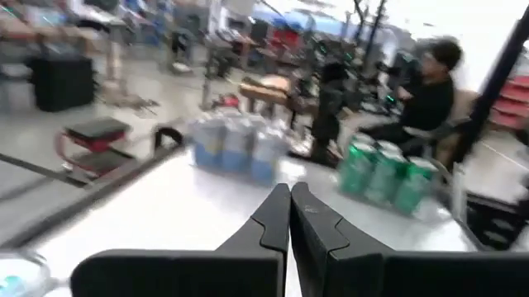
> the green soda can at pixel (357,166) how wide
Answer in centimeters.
7.0 cm
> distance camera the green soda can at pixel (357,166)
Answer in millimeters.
628 mm
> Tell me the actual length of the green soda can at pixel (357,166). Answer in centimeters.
12.9 cm
